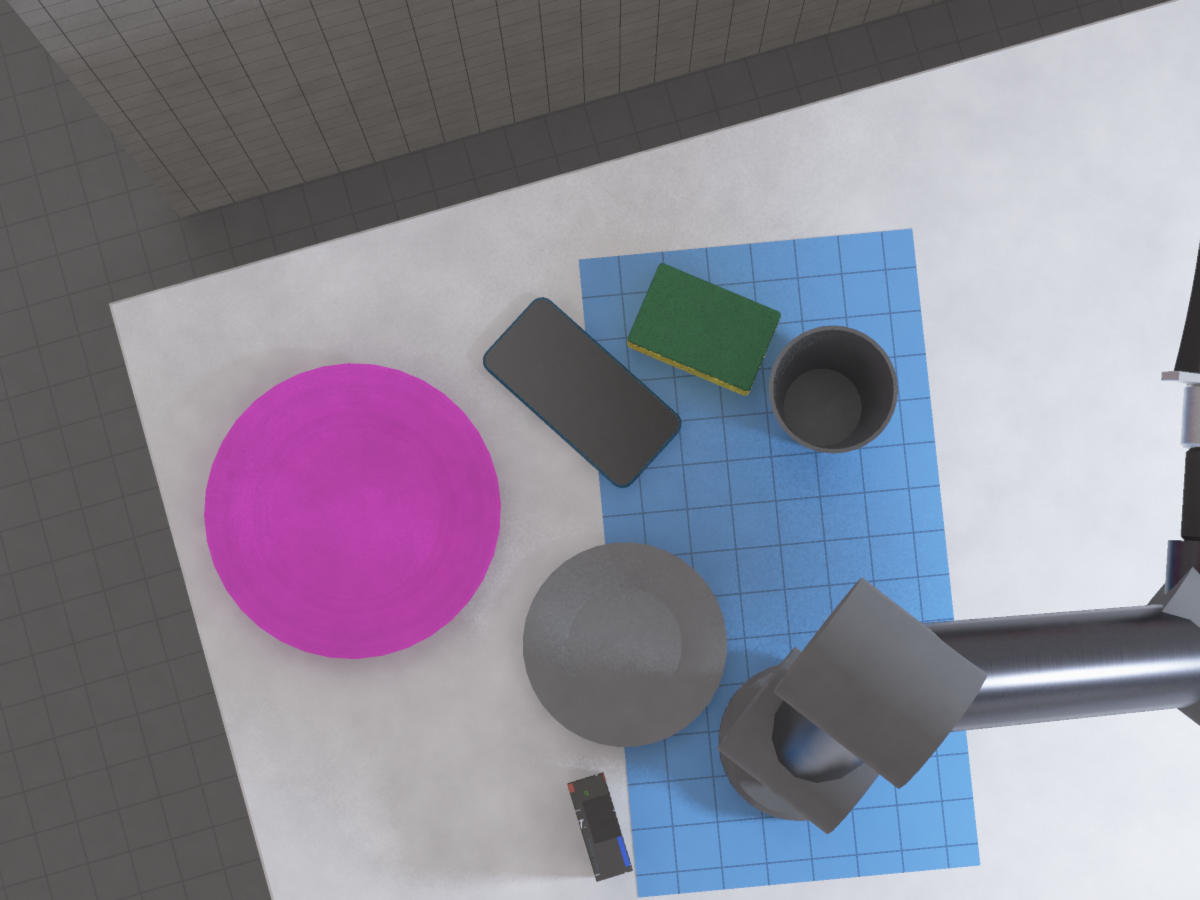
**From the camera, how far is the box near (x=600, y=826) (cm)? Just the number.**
195

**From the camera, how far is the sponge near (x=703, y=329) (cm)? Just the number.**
203

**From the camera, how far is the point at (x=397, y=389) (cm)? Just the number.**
204

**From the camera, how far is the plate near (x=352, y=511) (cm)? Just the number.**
205

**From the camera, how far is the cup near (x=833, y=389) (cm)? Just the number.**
206

